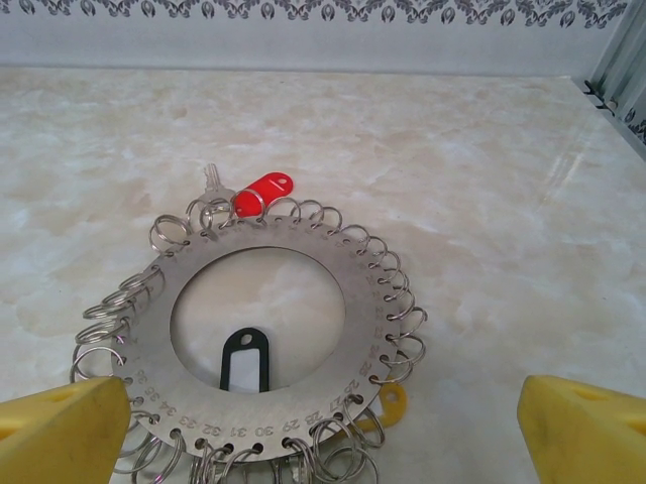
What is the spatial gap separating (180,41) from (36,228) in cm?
26.6

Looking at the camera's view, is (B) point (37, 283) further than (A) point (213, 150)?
No

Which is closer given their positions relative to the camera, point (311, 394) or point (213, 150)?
point (311, 394)

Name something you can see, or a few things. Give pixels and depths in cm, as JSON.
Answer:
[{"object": "yellow tag", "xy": [393, 404], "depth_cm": 17.4}, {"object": "flat numbered metal disc", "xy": [348, 304], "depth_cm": 20.7}, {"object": "black tag", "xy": [243, 357], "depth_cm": 18.8}, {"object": "red tag", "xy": [263, 193], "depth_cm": 26.3}]

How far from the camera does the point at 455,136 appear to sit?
0.321 metres

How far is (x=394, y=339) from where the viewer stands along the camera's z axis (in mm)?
191

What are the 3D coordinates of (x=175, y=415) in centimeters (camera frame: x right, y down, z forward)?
(-6.3, 7.2, 16.8)

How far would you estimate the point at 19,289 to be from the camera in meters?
0.212

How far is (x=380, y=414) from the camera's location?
0.560ft

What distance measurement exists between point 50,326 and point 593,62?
21.17 inches

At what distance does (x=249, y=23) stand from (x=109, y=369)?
0.358 m

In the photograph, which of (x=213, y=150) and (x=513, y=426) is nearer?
(x=513, y=426)

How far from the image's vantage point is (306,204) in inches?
10.33

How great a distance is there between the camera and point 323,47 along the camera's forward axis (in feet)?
1.361

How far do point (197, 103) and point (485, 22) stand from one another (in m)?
0.296

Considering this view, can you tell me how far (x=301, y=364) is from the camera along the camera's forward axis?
18.7cm

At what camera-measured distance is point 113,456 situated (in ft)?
0.289

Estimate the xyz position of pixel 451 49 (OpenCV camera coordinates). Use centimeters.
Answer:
(13.6, -20.8, 41.6)
